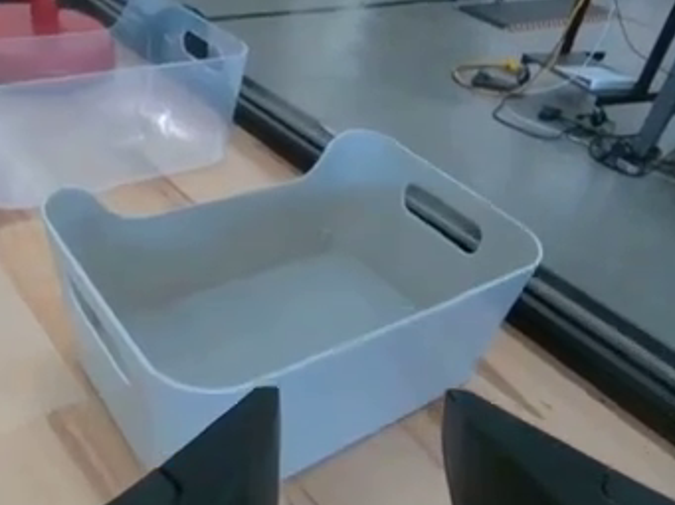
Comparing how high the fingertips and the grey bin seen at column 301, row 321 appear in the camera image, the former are lower.
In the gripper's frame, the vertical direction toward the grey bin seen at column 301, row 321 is down.
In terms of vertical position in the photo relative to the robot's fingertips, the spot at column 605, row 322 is further up.
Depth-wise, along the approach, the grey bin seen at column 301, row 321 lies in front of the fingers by 9 in.
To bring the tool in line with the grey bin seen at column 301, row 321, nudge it left.
